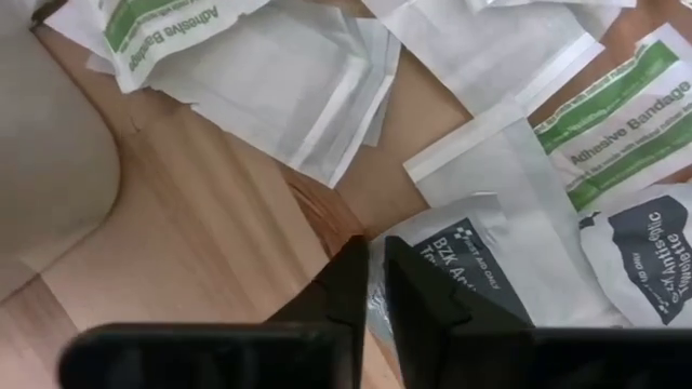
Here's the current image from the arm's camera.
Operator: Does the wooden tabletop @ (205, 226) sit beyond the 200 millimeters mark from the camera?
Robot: No.
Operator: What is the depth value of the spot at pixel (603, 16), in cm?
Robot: Approx. 7.9 centimeters.
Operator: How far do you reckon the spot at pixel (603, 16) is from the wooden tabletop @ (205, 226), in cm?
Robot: Approx. 11.1 centimeters.
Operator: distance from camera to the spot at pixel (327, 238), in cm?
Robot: Approx. 9.8 centimeters.
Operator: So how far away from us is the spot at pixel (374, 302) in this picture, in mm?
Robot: Approx. 102 millimeters.
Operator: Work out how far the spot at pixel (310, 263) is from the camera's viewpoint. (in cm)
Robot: Approx. 9.9 centimeters.
